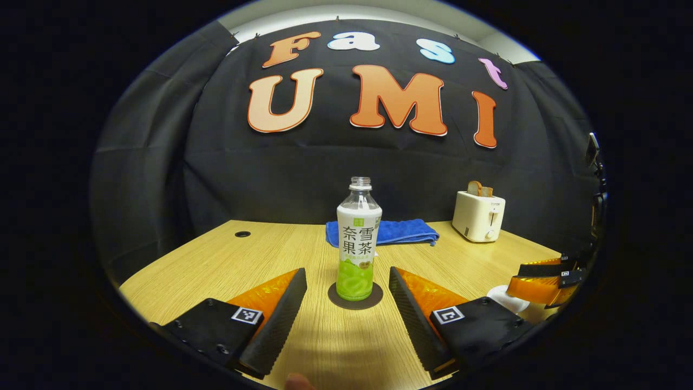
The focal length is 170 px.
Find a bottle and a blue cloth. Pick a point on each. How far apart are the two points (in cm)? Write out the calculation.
Bottle: pixel (359, 212), depth ≈ 13.9 cm
Blue cloth: pixel (400, 232), depth ≈ 36.7 cm
Difference across the image ≈ 13.6 cm
Depth difference = 36.7 − 13.9 = 22.8 cm
Distance = √(difference across the image² + depth difference²) = √(13.6² + 22.8²) = 26.5 cm
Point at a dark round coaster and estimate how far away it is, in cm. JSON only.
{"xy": [369, 302], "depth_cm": 16.3}
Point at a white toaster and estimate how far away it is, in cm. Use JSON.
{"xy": [477, 218], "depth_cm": 27.8}
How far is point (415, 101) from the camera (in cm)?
35.9
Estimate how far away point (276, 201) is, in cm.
42.9
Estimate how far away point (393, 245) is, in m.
0.335
